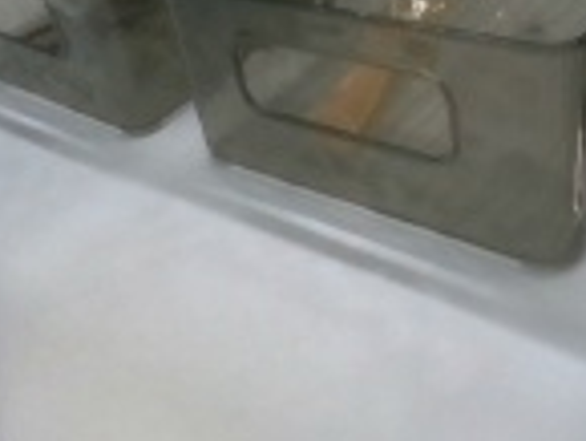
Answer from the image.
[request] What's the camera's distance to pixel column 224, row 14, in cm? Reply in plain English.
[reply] Around 28.9 centimetres.
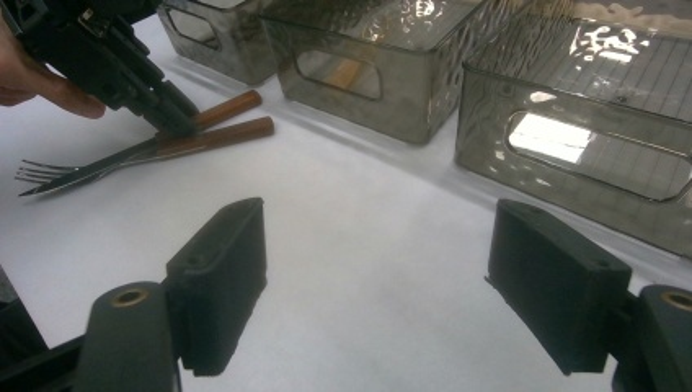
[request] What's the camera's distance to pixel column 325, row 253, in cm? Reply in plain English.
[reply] Around 21.9 centimetres.
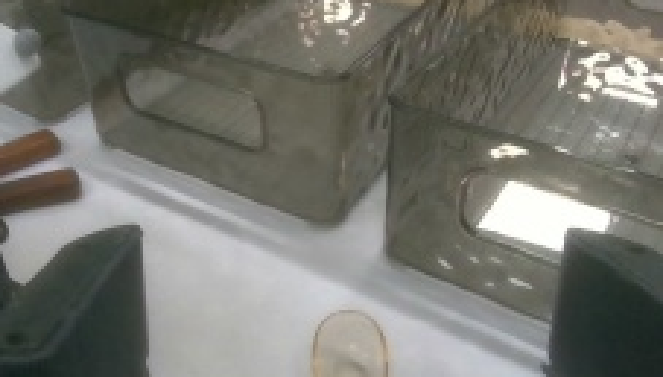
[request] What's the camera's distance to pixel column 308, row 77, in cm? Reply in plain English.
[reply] Around 24.7 centimetres.
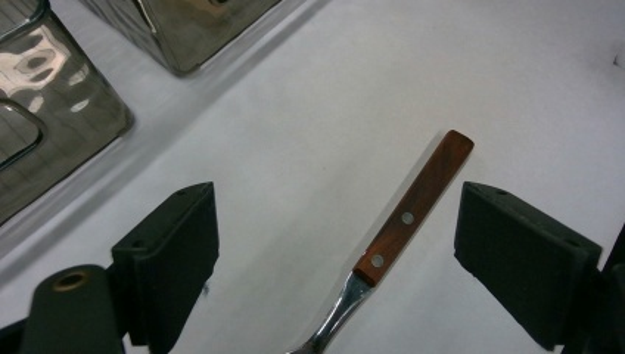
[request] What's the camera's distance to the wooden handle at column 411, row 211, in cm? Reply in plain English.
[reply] Around 16.3 centimetres.
